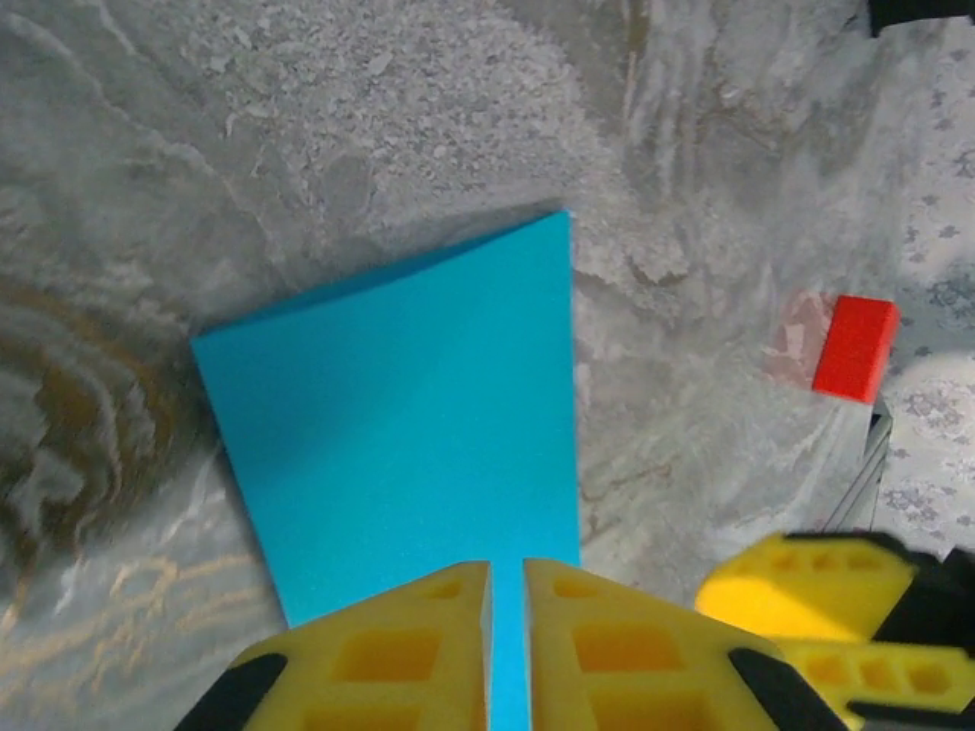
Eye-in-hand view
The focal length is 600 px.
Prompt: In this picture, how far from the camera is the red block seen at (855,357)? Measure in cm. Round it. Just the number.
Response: 35

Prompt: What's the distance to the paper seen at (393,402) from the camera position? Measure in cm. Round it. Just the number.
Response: 13

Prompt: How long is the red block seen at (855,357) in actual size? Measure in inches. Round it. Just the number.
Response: 2

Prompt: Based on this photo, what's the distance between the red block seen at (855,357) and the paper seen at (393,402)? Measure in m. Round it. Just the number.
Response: 0.32

